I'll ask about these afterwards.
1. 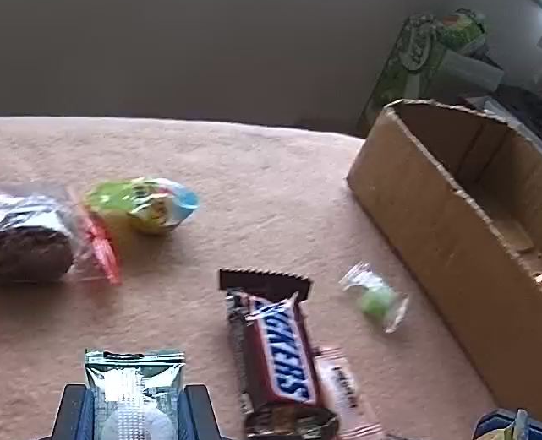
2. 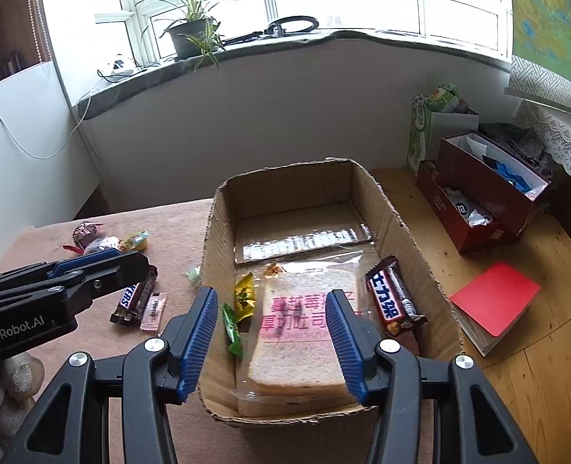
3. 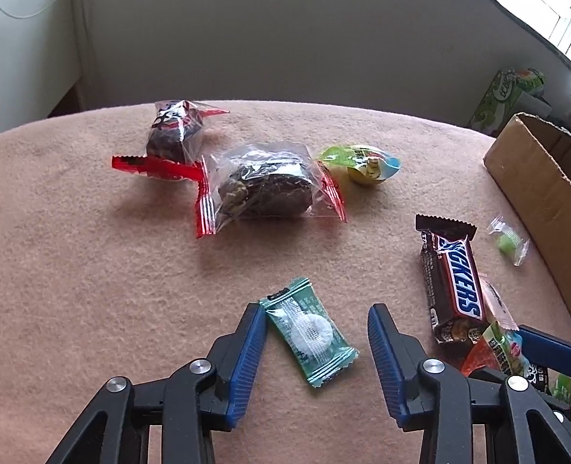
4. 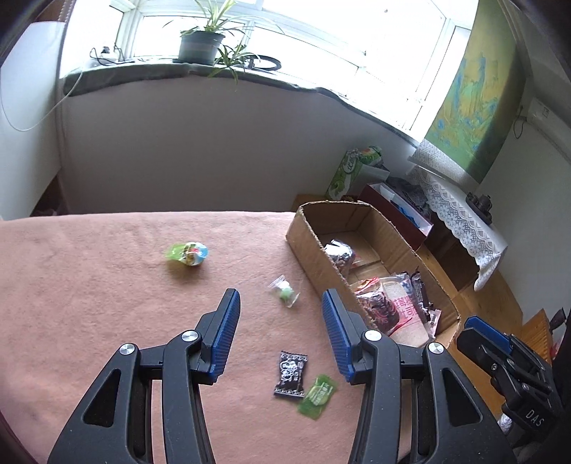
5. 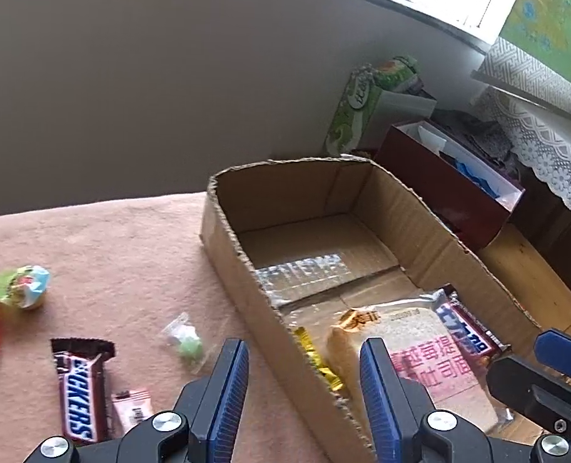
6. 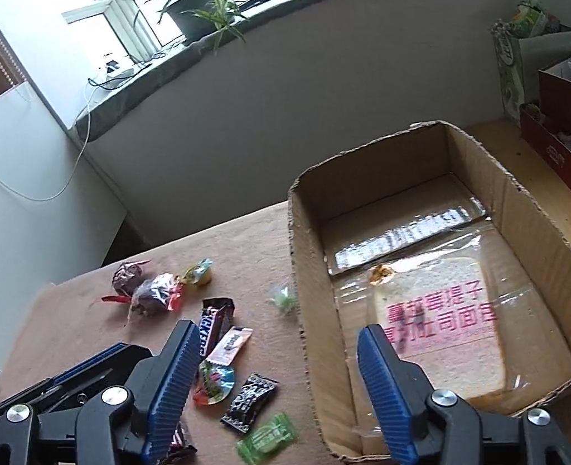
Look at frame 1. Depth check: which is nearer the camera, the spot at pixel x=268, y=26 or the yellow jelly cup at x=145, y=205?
Of the two, the spot at pixel x=268, y=26 and the yellow jelly cup at x=145, y=205, the one nearest the camera is the yellow jelly cup at x=145, y=205.
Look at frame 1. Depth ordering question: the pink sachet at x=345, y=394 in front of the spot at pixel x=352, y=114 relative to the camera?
yep
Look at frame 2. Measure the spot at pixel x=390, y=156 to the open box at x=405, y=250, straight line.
The 3D distance between the spot at pixel x=390, y=156 and the open box at x=405, y=250 comes to 71.5 centimeters.
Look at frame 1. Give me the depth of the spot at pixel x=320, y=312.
The depth at the spot at pixel x=320, y=312 is 24.5 centimeters.
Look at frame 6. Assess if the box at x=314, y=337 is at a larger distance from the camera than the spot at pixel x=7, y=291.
nope
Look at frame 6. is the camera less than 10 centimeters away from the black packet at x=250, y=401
nope
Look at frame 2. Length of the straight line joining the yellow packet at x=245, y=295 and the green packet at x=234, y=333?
The segment joining the yellow packet at x=245, y=295 and the green packet at x=234, y=333 has a length of 4.0 centimeters.
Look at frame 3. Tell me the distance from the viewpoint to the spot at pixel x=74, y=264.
The camera sees the spot at pixel x=74, y=264 at a depth of 12.6 centimeters.
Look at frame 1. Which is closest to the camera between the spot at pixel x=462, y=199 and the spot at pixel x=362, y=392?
In the comparison between the spot at pixel x=462, y=199 and the spot at pixel x=362, y=392, the closer to the camera is the spot at pixel x=362, y=392.
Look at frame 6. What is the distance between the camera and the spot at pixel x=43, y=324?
The spot at pixel x=43, y=324 lies at roughly 48.3 centimeters from the camera.
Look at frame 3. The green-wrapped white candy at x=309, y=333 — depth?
Looking through the camera, the green-wrapped white candy at x=309, y=333 is about 12.0 centimeters away.
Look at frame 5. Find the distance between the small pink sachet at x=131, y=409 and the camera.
The depth of the small pink sachet at x=131, y=409 is 18.8 centimeters.
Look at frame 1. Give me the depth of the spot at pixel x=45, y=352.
The spot at pixel x=45, y=352 has a depth from the camera of 17.3 centimeters.
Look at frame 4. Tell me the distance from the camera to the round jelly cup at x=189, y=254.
The distance between the camera and the round jelly cup at x=189, y=254 comes out to 23.3 centimeters.
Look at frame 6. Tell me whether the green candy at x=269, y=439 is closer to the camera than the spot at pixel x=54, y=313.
yep
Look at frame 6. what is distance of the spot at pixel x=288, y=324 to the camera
From where the picture was taken, the spot at pixel x=288, y=324 is about 28.9 centimeters away.
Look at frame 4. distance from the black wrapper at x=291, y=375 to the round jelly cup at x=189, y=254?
The distance separating the black wrapper at x=291, y=375 and the round jelly cup at x=189, y=254 is roughly 16.8 centimeters.
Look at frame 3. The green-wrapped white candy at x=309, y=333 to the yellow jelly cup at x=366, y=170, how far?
Going straight from the green-wrapped white candy at x=309, y=333 to the yellow jelly cup at x=366, y=170 covers 9.9 centimeters.
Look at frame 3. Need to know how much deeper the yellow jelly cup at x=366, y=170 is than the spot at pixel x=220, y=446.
With the spot at pixel x=220, y=446 set to zero depth, the yellow jelly cup at x=366, y=170 sits at 7.3 centimeters.
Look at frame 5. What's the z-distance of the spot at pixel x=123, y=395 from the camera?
Along the camera's viewing axis, the spot at pixel x=123, y=395 is 19.5 centimeters out.
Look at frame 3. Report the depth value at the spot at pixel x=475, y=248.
The camera is separated from the spot at pixel x=475, y=248 by 16.4 centimeters.
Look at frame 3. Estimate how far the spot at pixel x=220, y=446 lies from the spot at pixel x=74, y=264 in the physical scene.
The actual distance between the spot at pixel x=74, y=264 and the spot at pixel x=220, y=446 is close to 11.5 centimeters.
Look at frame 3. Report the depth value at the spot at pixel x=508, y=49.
Measured from the camera, the spot at pixel x=508, y=49 is 51.9 centimeters away.
